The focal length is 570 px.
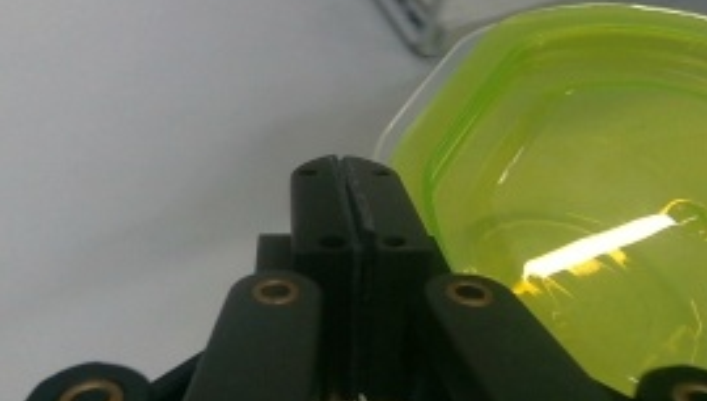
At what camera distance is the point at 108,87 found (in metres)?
0.19

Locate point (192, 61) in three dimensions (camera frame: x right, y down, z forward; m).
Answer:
(-0.057, -0.048, 0.196)

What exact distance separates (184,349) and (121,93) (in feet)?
0.30

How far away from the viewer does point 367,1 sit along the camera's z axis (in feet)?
0.72

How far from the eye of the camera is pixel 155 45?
199 mm

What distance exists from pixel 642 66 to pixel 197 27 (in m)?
0.15

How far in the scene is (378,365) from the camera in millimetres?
87

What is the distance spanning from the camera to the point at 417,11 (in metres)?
0.21

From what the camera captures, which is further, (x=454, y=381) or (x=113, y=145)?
(x=113, y=145)

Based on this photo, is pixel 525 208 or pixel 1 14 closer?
pixel 525 208

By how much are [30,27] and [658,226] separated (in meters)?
0.22

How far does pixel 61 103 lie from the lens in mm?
182

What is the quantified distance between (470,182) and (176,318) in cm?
9.2

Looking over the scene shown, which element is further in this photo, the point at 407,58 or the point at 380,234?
the point at 407,58

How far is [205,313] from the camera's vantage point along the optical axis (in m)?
0.15

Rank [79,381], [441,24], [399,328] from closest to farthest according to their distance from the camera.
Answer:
[79,381] < [399,328] < [441,24]

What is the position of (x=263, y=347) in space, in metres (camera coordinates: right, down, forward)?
(-0.011, 0.018, 0.067)

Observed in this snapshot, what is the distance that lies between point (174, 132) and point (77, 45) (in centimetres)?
5.6

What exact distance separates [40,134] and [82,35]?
0.153ft

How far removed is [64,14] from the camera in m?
0.21

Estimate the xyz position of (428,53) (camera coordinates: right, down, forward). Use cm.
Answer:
(2.6, -5.1, 20.5)

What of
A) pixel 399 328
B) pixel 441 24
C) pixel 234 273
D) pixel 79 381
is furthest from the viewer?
pixel 441 24

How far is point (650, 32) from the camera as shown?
0.590 ft
